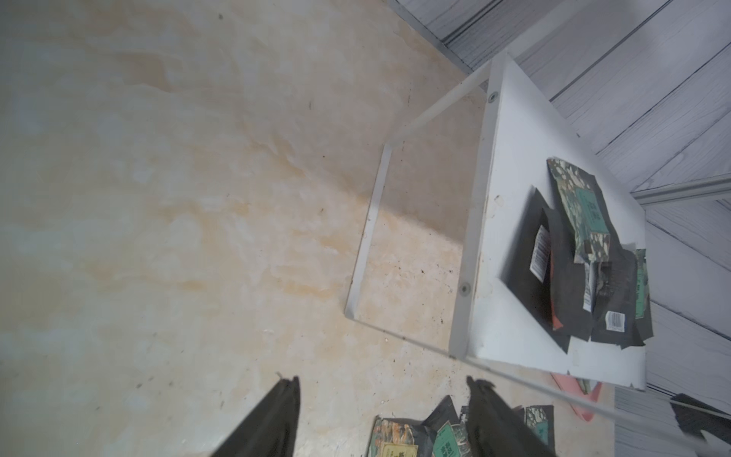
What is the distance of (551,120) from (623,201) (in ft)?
0.493

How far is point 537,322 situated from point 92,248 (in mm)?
317

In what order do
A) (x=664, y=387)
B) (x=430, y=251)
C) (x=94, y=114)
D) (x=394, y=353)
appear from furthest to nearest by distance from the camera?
(x=664, y=387)
(x=430, y=251)
(x=394, y=353)
(x=94, y=114)

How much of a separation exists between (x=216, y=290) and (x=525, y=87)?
0.952 ft

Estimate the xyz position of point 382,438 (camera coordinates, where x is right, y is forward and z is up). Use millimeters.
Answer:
(9, 285, -204)

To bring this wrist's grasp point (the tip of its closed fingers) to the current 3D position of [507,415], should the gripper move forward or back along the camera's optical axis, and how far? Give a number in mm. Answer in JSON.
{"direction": "back", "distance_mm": 23}

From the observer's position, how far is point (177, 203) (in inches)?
8.26

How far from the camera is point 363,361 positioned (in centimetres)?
28.3

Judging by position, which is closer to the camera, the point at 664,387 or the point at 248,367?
the point at 248,367

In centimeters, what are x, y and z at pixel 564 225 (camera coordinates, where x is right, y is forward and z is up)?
(13.9, 18.8, 1.2)

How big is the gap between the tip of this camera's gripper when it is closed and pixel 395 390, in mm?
235

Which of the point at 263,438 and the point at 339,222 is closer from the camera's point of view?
the point at 263,438

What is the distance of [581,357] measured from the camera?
20.2cm

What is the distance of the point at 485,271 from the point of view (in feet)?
0.498

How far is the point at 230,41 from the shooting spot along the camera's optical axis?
0.238 m

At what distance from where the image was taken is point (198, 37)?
0.741ft

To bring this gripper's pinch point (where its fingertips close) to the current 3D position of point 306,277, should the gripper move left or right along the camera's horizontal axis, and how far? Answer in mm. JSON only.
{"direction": "left", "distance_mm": 68}

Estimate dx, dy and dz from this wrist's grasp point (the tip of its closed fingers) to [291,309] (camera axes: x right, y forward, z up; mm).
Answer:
(-81, 154, -11)

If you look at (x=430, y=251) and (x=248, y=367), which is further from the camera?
(x=430, y=251)

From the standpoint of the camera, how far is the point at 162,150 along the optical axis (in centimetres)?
20.7

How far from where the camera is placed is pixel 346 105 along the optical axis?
0.971 ft

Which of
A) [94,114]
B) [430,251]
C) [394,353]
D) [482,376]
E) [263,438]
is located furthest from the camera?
[482,376]

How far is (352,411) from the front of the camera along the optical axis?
272mm

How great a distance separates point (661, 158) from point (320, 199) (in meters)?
0.754

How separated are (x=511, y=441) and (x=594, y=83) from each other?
1.918 feet

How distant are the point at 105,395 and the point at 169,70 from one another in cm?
23.8

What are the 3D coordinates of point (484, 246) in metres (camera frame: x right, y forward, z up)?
(0.066, 0.153, -0.002)
